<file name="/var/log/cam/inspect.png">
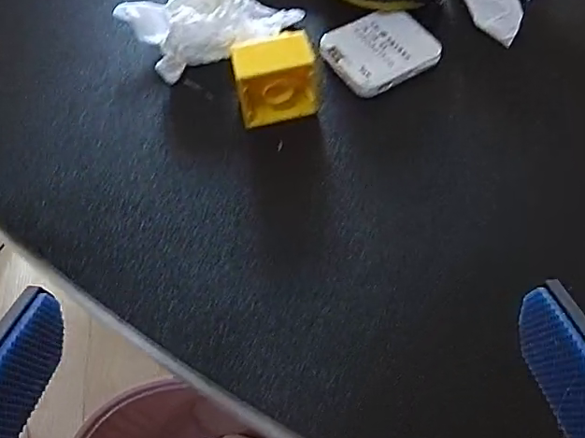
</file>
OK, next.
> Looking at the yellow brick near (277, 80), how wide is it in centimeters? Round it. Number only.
3
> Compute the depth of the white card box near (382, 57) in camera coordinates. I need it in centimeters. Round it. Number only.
25
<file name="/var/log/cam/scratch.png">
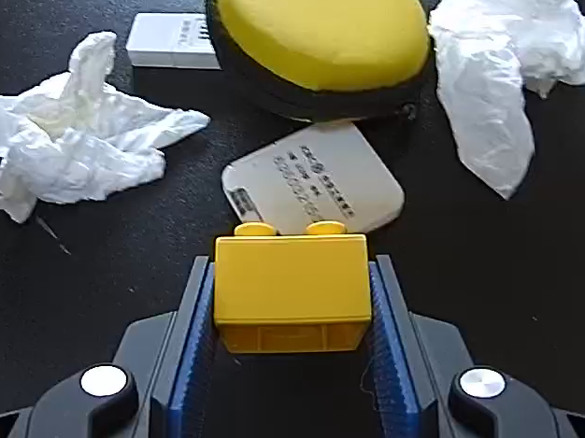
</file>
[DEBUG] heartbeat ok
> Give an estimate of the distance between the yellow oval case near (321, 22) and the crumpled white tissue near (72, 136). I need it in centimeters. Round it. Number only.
8
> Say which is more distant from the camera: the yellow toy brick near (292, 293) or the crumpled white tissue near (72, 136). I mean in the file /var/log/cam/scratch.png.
crumpled white tissue
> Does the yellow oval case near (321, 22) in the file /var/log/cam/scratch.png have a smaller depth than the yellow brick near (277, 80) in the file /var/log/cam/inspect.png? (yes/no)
Yes
